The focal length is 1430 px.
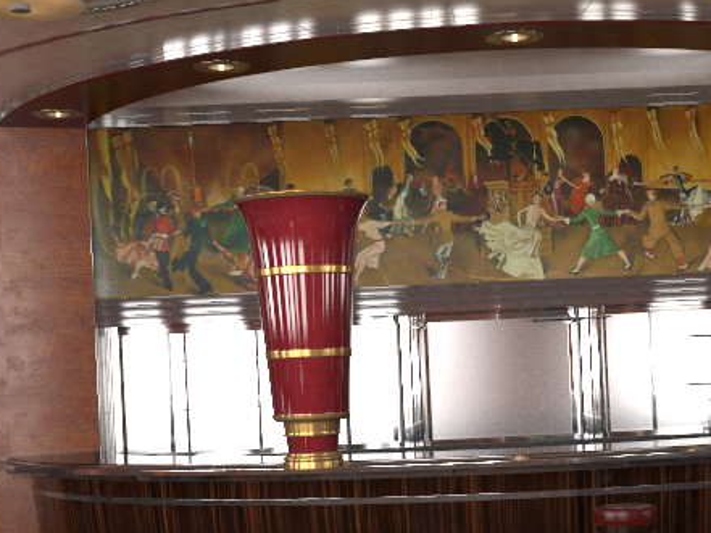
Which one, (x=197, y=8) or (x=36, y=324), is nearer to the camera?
(x=197, y=8)

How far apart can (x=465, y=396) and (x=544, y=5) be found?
394 centimetres

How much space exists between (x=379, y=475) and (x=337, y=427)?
4350mm

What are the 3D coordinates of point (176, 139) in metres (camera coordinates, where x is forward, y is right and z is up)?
(11.32, -1.38, 0.98)

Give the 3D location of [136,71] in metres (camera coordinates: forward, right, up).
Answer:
(9.35, -1.39, 1.24)

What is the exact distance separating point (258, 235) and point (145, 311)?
738cm

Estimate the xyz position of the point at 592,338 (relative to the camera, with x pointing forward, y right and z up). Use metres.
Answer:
(11.09, 1.85, -0.57)

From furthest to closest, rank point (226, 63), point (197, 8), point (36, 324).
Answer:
point (36, 324)
point (226, 63)
point (197, 8)

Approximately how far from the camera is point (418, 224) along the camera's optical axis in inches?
441

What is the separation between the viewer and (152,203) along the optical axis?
1128cm

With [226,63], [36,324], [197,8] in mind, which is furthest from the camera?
[36,324]

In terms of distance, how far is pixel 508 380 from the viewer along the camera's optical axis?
11.3 meters

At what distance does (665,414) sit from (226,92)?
427 cm

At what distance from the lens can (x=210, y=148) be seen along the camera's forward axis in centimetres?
1130

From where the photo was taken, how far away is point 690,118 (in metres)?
11.2

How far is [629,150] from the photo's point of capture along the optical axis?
11197 millimetres

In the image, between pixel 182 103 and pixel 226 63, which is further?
pixel 182 103

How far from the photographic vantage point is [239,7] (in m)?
8.11

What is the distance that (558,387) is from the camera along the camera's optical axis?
37.0 ft

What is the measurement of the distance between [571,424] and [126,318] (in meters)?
3.59

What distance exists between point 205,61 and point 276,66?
478 mm

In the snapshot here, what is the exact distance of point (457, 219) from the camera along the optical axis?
11.2 metres

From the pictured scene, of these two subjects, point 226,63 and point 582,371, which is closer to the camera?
point 226,63
